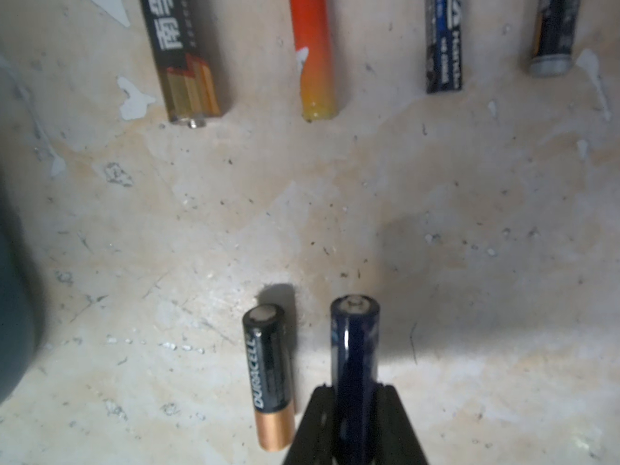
Query: Depth to the spot at (x=419, y=194), please. Report lengths in cm. Use a full sentence.
Result: From the viewpoint of this photo, the spot at (x=419, y=194) is 9.6 cm away.
Query: Depth to the spot at (x=29, y=250), please. Report lengths in cm. Use a full sentence.
Result: From the viewpoint of this photo, the spot at (x=29, y=250) is 12.2 cm away.
Query: Depth to the spot at (x=499, y=421), please. Report lengths in cm. Use a full sentence.
Result: From the viewpoint of this photo, the spot at (x=499, y=421) is 11.4 cm away.
Query: Depth to the spot at (x=449, y=382), please. Report lengths in cm. Use a full sentence.
Result: From the viewpoint of this photo, the spot at (x=449, y=382) is 11.2 cm away.
Query: Depth to the spot at (x=185, y=11), please. Report lengths in cm. Use a full sentence.
Result: From the viewpoint of this photo, the spot at (x=185, y=11) is 8.2 cm away.
Query: Depth to the spot at (x=525, y=168), please. Report lengths in cm. Use a full sentence.
Result: From the viewpoint of this photo, the spot at (x=525, y=168) is 8.9 cm away.
